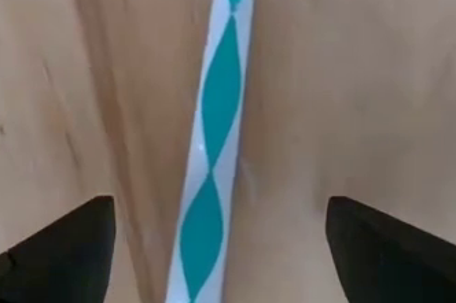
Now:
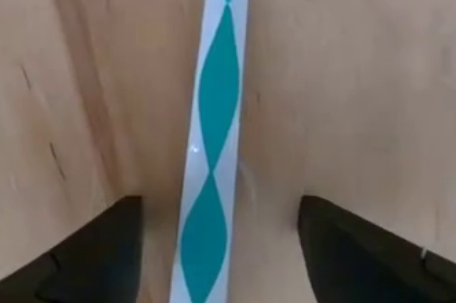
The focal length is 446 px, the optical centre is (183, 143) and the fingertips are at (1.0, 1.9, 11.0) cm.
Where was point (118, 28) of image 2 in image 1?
[133, 31]
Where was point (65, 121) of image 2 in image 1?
[81, 113]
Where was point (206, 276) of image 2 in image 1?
[203, 265]
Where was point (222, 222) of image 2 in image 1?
[219, 216]
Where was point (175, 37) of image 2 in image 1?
[184, 42]
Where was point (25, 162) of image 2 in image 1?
[43, 149]
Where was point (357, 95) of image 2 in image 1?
[353, 102]
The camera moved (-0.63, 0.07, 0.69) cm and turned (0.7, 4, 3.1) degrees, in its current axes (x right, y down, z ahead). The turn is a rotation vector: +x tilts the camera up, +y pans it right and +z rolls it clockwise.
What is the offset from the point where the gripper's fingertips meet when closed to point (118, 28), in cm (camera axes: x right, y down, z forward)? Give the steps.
In image 1: (133, 31)
Lens distortion: small
With the camera's turn undone = (133, 31) rotated by (-0.7, -4, -3.1) degrees = (95, 39)
Disparity in x = 95 - 118 = -23 px
Pixels from centre = 95 - 183 = -88 px
Depth = (focal length * move right - pixels from centre * move ahead) / disparity = (446 * (-0.63) - (-88) * 0.69) / (-23) = (-280.98 - (-60.72)) / (-23) = -220.26 / (-23) = 9.6 cm
Right of the camera = (x - centre x) * depth / focal length = (118 - 183) * 9.6 / 446 = -1.4 cm
Down from the camera = (y - centre y) * depth / focal length = (28 - 143) * 9.6 / 446 = -2.5 cm
From the fingertips = (right, down, depth) - fingertips = (-1.4, -2.5, 9.6) - (1.0, 1.9, 11.0) = (-2.4, -4.4, -1.4) cm
Between the fingers? no
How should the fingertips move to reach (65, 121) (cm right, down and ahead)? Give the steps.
In image 1: (81, 113)
Lens distortion: small
With the camera's turn undone = (81, 113) rotated by (-0.7, -4, -3.1) degrees = (46, 124)
Disparity in x = 46 - 65 = -19 px
Pixels from centre = 46 - 183 = -137 px
Depth = (focal length * move right - pixels from centre * move ahead) / disparity = (446 * (-0.63) - (-137) * 0.69) / (-19) = (-280.98 - (-94.53)) / (-19) = -186.45 / (-19) = 9.8 cm
Right of the camera = (x - centre x) * depth / focal length = (65 - 183) * 9.8 / 446 = -2.6 cm
Down from the camera = (y - centre y) * depth / focal length = (121 - 143) * 9.8 / 446 = -0.5 cm
From the fingertips = (right, down, depth) - fingertips = (-2.6, -0.5, 9.8) - (1.0, 1.9, 11.0) = (-3.6, -2.4, -1.2) cm
Between the fingers? no
